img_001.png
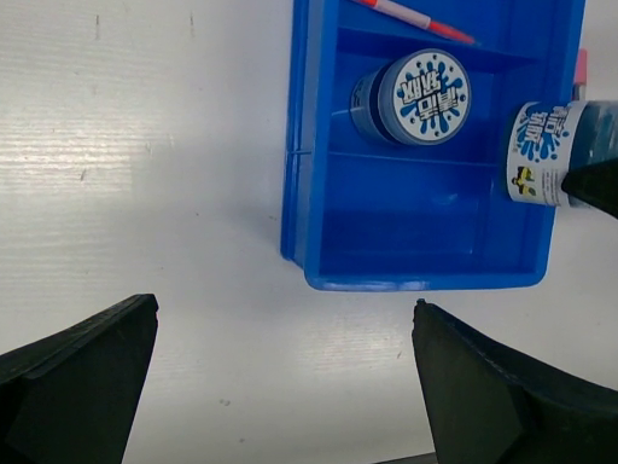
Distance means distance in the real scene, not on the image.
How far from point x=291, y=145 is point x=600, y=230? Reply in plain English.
About 0.344 m, straight-line.
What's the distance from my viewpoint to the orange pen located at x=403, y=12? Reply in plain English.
About 0.383 m from the camera.
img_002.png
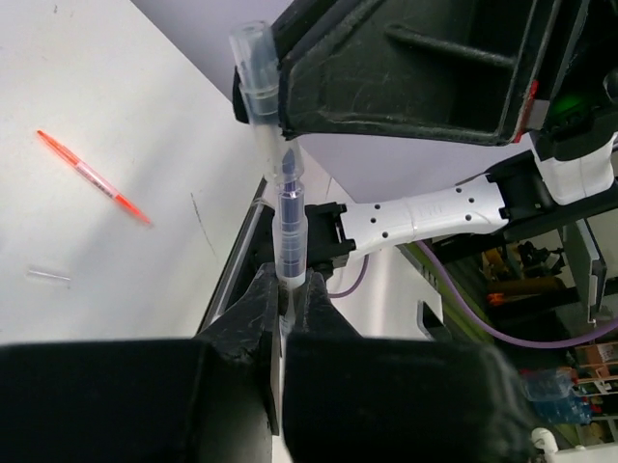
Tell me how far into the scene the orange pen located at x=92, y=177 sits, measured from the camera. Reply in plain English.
Close to 0.401 m.
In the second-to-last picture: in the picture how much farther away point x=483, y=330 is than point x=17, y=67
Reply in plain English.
My estimate is 0.149 m.
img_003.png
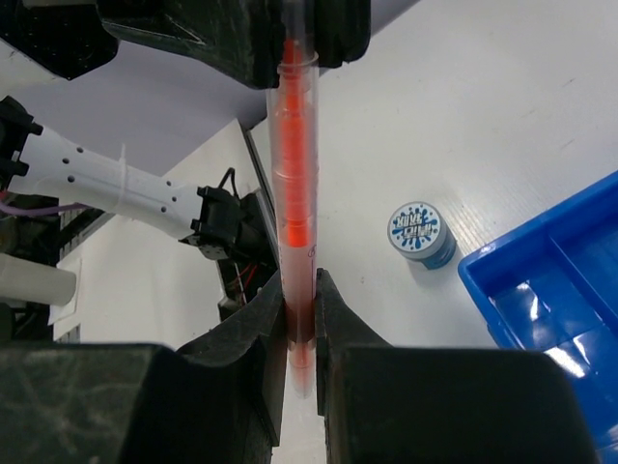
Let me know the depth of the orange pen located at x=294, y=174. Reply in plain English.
Somewhere near 0.082 m.
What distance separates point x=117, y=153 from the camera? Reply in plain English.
Roughly 0.744 m from the viewpoint.
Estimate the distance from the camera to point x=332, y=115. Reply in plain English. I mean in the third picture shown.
The camera is 0.646 m from point x=332, y=115.
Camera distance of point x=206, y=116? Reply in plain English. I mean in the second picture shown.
The camera is 0.574 m from point x=206, y=116.
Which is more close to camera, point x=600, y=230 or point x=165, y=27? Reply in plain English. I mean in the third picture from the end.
Should be point x=165, y=27.
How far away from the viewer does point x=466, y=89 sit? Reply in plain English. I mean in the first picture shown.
I'd say 0.338 m.
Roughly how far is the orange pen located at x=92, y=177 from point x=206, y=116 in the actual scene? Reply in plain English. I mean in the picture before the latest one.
It's about 0.224 m.
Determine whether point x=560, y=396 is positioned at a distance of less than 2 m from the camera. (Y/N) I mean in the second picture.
N
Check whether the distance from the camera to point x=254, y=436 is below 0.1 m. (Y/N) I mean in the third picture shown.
Y
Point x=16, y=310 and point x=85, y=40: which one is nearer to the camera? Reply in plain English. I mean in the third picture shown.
Point x=85, y=40 is the nearer one.
